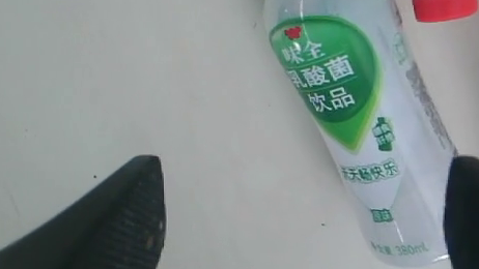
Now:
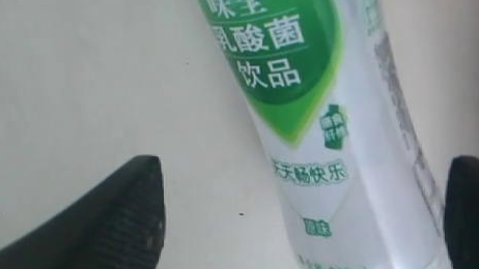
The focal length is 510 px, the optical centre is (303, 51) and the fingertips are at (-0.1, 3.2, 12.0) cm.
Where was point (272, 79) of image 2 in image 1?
[334, 103]
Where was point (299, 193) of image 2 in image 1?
[364, 190]
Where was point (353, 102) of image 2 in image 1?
[395, 114]
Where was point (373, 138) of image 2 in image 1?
[414, 140]
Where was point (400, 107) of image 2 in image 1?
[434, 117]
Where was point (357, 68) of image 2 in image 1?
[394, 89]
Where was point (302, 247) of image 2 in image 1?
[372, 234]
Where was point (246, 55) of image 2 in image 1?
[314, 88]
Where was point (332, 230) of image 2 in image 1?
[393, 215]
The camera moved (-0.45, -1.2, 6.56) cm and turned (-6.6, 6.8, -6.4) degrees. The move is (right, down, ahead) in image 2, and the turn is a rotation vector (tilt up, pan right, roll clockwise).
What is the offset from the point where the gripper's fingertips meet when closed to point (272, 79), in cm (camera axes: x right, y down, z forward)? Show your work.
Match in image 1: (334, 103)
Lens distortion: small
With the camera's turn undone = (334, 103) rotated by (6.6, -6.8, 6.4) degrees = (271, 44)
Parallax in y = 44 - 79 = -35 px
Pixels from centre = 44 - 51 = -7 px
Depth = (focal length · move down - pixels from centre · move ahead) / parallax = (510 · (-1.2) - (-7) · 6.56) / (-35) = (-612 - (-45.92)) / (-35) = -566.08 / (-35) = 16.2 cm
Right of the camera = (x - centre x) · depth / focal length = (272 - 303) · 16.2 / 510 = -1.0 cm
Down from the camera = (y - centre y) · depth / focal length = (79 - 51) · 16.2 / 510 = 0.9 cm
From the fingertips = (right, down, depth) - fingertips = (-1.0, 0.9, 16.2) - (-0.1, 3.2, 12.0) = (-0.9, -2.3, 4.2) cm
Between the fingers? no
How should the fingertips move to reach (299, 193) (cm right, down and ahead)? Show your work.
Match in image 1: (364, 190)
Lens distortion: small
With the camera's turn undone = (364, 190) rotated by (6.6, -6.8, 6.4) degrees = (290, 130)
Parallax in y = 130 - 193 = -63 px
Pixels from centre = 130 - 51 = 79 px
Depth = (focal length · move down - pixels from centre · move ahead) / parallax = (510 · (-1.2) - 79 · 6.56) / (-63) = (-612 - 518.24) / (-63) = -1130.24 / (-63) = 17.9 cm
Right of the camera = (x - centre x) · depth / focal length = (299 - 303) · 17.9 / 510 = -0.1 cm
Down from the camera = (y - centre y) · depth / focal length = (193 - 51) · 17.9 / 510 = 5.0 cm
From the fingertips = (right, down, depth) - fingertips = (-0.1, 5.0, 17.9) - (-0.1, 3.2, 12.0) = (0.0, 1.8, 5.9) cm
Between the fingers? no
